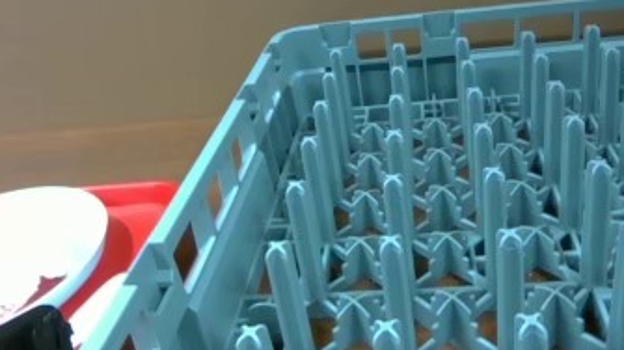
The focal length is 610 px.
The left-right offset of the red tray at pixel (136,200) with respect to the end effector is 7.3 inches left.
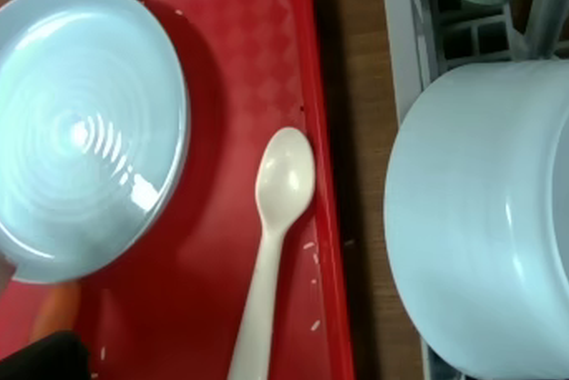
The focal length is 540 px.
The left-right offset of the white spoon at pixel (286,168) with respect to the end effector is 1.2 inches left.
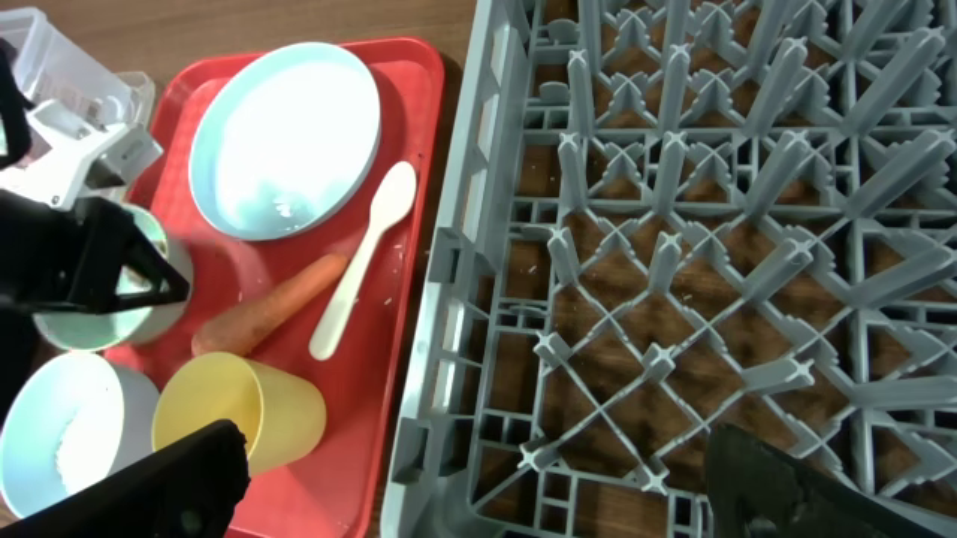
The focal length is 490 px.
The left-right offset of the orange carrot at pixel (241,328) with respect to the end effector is 6.6 inches left.
